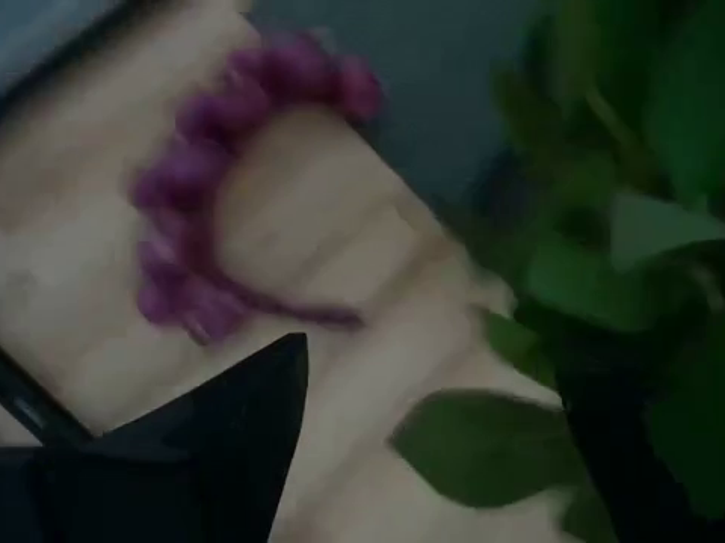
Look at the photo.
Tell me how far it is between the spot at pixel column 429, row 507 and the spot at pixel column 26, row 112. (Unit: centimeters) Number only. 46.7
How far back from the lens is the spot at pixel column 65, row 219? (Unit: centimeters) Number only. 40.3
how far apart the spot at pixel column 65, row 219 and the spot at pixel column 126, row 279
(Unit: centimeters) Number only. 6.6
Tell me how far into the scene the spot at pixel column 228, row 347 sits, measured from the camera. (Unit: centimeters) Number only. 41.2
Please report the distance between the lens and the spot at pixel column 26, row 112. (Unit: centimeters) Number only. 40.2
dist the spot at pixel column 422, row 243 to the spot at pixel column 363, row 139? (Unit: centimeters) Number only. 10.4
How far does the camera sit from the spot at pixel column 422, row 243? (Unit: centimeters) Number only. 43.2
